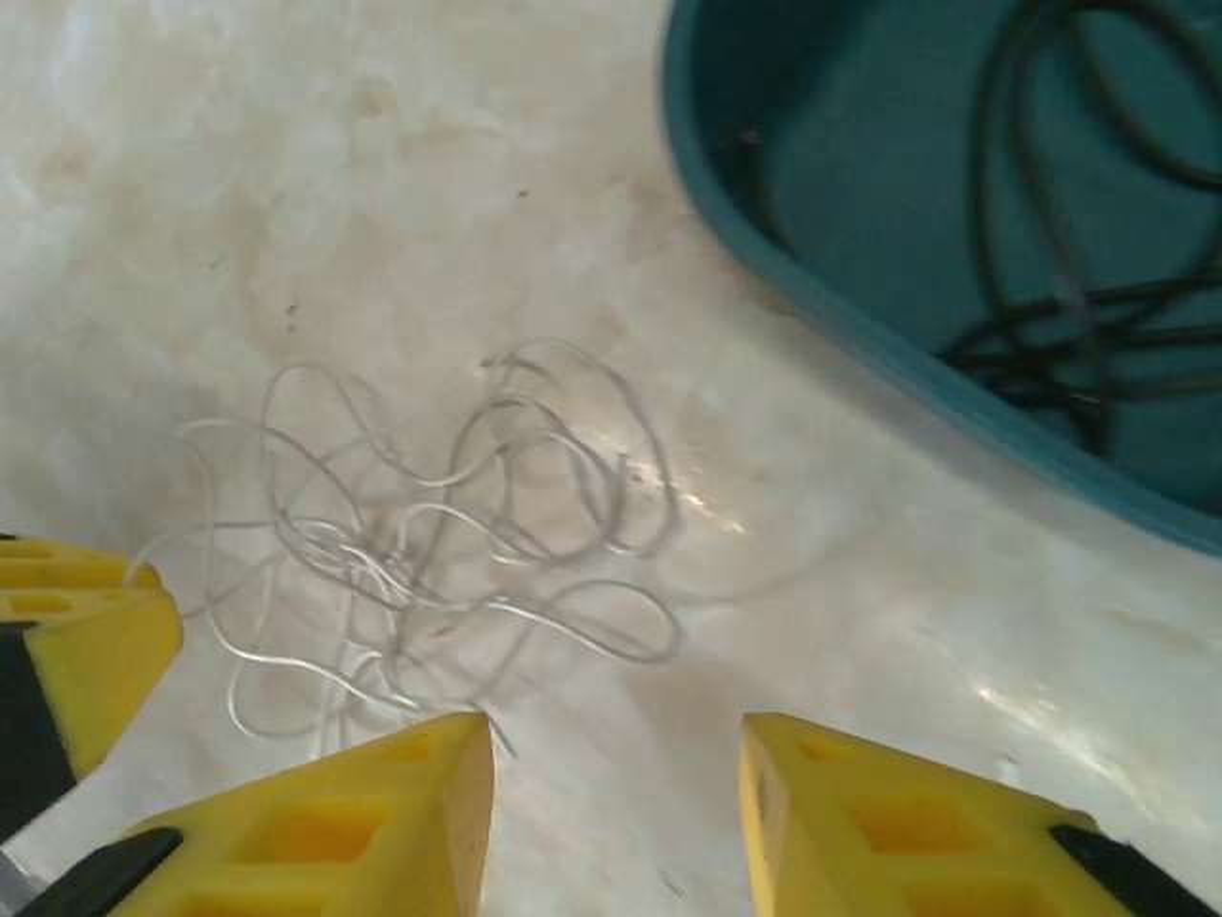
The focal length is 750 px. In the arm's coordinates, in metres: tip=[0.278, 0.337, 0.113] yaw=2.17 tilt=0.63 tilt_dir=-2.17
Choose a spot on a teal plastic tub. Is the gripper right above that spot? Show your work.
Teal plastic tub: pixel (821, 113)
Spot straight below the gripper: (714, 655)
Error right in the image: about 0.031 m
Error up in the image: about 0.138 m
Image right, in the arm's axes = (cos(yaw), sin(yaw)) = (cos(2.17), sin(2.17)) = (-0.564, 0.826)
Image up, in the arm's axes = (-sin(yaw), cos(yaw)) = (-0.826, -0.564)
Move = error right * image right + error up * image up = 0.031 * (-0.564, 0.826) + 0.138 * (-0.826, -0.564) = (-0.131, -0.052) m
Target = tip + move = (0.278, 0.337) + (-0.131, -0.052) = (0.147, 0.285) m
Length of the move = sqrt((-0.131)^2 + (-0.052)^2) = 0.141 m
Lined up (within 0.02 m)? 0.141 >= 0.02, so no
